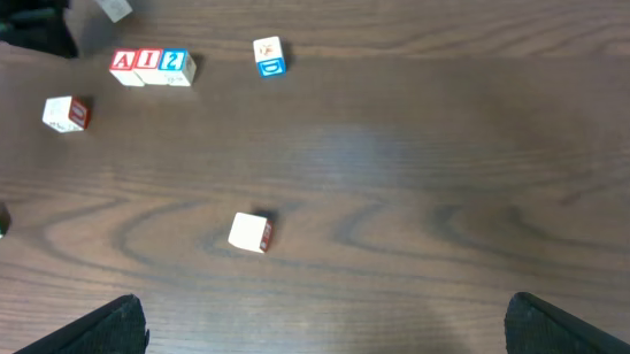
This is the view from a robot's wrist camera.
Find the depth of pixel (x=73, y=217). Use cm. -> Estimated at 40.7 centimeters.
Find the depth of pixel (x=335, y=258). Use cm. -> Estimated at 36.5 centimeters.
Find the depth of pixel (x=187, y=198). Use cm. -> Estimated at 40.2 centimeters.
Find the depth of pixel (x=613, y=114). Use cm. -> Estimated at 39.1 centimeters.
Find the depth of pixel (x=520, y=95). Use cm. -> Estimated at 40.8 centimeters.
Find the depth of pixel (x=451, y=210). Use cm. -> Estimated at 37.1 centimeters.
